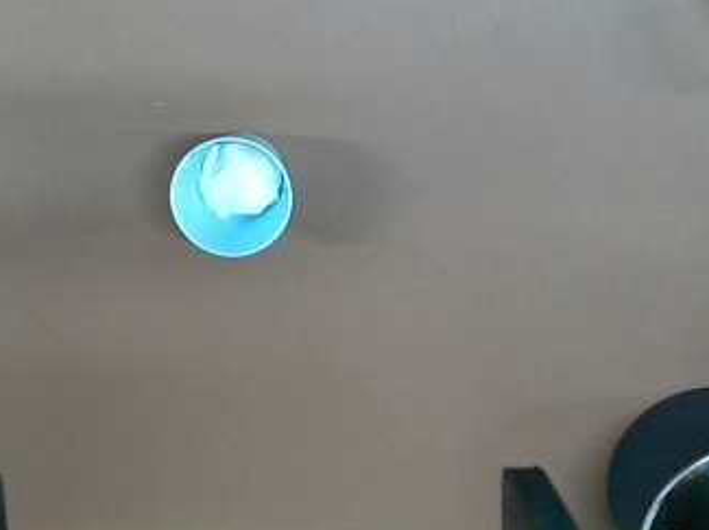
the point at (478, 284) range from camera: 63.1 cm.
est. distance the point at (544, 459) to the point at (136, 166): 38.2 cm.
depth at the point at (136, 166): 60.0 cm.
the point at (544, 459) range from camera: 67.8 cm.
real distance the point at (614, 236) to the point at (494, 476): 21.0 cm.
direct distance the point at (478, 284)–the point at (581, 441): 15.2 cm.
